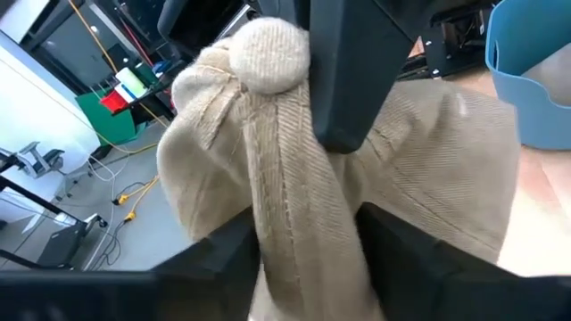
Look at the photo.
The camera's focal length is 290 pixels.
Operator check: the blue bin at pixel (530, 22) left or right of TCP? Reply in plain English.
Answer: Right, as far as I can tell.
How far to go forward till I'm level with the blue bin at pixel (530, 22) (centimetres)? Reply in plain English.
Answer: The blue bin at pixel (530, 22): 30.4 centimetres.
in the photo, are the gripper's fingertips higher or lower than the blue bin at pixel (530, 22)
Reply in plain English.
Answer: The gripper's fingertips are lower in the photo.
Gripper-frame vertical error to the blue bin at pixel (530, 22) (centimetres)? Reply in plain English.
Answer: Looks like 9.9 centimetres up.
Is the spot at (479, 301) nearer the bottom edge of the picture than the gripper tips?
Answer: Yes.
